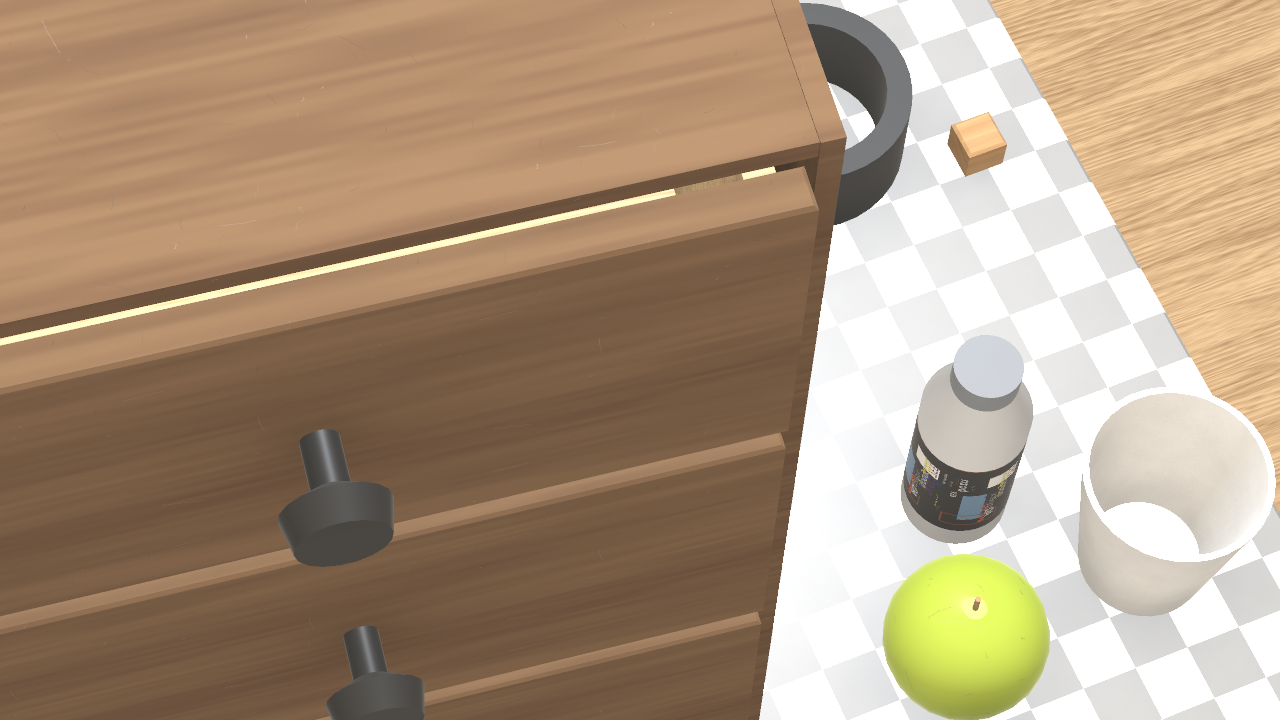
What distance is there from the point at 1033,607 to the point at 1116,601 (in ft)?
0.225

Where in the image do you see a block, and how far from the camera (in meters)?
(977, 144), 1.340 meters

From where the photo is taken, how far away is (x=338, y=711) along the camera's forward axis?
0.749m

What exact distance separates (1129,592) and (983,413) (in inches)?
4.75

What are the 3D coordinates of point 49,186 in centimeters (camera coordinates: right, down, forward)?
(-13.1, -3.9, 60.9)

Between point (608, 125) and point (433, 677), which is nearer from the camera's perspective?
point (608, 125)

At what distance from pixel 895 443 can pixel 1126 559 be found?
0.146 m

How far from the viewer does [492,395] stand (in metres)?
0.658

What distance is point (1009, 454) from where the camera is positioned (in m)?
1.188

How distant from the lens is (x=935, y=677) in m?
1.178

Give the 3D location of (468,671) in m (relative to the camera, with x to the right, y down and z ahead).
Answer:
(-0.051, 0.093, 0.814)

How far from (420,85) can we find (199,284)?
0.227 feet

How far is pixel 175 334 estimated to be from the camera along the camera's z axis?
602 millimetres

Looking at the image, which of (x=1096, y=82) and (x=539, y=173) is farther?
(x=1096, y=82)

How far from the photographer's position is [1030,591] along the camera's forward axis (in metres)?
1.194

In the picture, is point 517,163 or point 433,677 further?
point 433,677

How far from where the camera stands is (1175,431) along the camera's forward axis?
1221 millimetres

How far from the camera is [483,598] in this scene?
2.518ft
